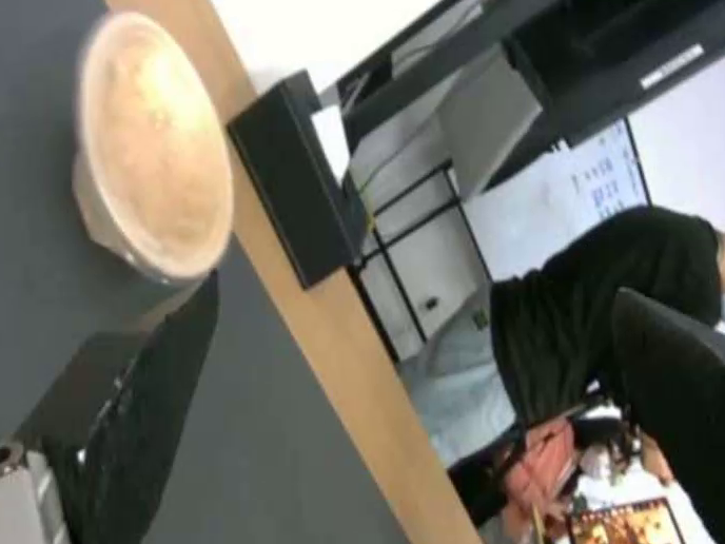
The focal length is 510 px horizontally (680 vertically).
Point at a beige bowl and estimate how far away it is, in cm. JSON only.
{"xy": [152, 170], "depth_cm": 45.6}
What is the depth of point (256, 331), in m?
0.57
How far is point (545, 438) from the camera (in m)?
2.39
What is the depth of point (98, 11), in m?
0.49
